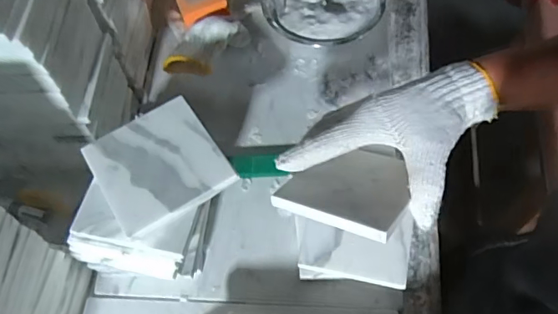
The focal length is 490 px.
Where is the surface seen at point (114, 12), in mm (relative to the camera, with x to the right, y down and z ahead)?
(-166, -147, 491)

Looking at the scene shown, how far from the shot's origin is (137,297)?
479 millimetres

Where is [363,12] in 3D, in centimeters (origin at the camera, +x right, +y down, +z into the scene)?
(10.5, -17.8, 60.1)

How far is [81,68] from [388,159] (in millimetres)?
286

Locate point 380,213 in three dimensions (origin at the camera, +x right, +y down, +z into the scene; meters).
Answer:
(0.076, 0.042, 0.362)

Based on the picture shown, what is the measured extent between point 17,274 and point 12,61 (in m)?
0.163

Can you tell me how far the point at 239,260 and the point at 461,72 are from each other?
0.274m

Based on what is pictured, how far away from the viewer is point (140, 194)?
395 millimetres

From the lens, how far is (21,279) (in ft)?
1.245

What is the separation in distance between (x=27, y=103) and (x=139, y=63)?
18.0 centimetres

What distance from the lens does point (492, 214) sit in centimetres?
106.9

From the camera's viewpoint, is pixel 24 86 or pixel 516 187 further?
pixel 516 187

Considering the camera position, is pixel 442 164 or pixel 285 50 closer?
pixel 442 164

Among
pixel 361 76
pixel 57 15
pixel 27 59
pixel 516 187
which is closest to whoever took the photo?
pixel 27 59

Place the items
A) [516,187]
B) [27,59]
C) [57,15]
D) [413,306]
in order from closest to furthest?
[27,59] → [57,15] → [413,306] → [516,187]

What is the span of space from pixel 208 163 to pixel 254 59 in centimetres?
23.9

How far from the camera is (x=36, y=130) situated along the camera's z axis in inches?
17.87

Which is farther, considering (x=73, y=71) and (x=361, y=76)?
(x=361, y=76)

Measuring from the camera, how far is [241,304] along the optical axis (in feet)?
1.545

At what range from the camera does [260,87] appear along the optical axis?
0.593 meters

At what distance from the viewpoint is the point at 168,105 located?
43.7 centimetres

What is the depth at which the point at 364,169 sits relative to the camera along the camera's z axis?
0.418 meters

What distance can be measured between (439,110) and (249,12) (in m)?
0.333
